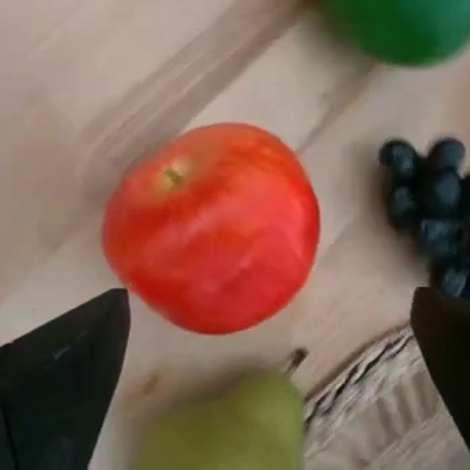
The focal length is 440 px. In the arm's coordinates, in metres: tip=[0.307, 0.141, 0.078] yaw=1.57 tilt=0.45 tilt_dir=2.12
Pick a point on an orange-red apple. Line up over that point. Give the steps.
Orange-red apple: pixel (210, 228)
Spot straight below the gripper: (234, 283)
Error right in the image ~ -0.008 m
Error up in the image ~ 0.017 m
Image right, in the arm's axes = (cos(yaw), sin(yaw)) = (cos(1.57), sin(1.57)) = (0.001, 1.000)
Image up, in the arm's axes = (-sin(yaw), cos(yaw)) = (-1.000, 0.001)
Move = error right * image right + error up * image up = -0.008 * (0.001, 1.000) + 0.017 * (-1.000, 0.001) = (-0.017, -0.008) m
Goal = tip + move = (0.307, 0.141) + (-0.017, -0.008) = (0.290, 0.133) m
Distance to move = sqrt((-0.017)**2 + (-0.008)**2) = 0.019 m
Lined up before the move (within 0.02 m)? 0.019 < 0.02, so yes
